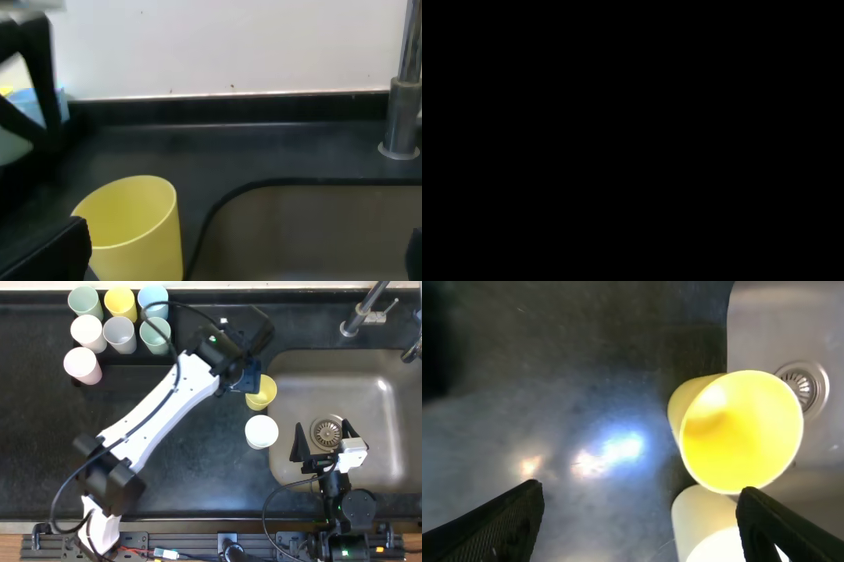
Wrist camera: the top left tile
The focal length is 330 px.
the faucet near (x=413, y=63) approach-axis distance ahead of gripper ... 27cm
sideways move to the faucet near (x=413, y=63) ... 17cm right
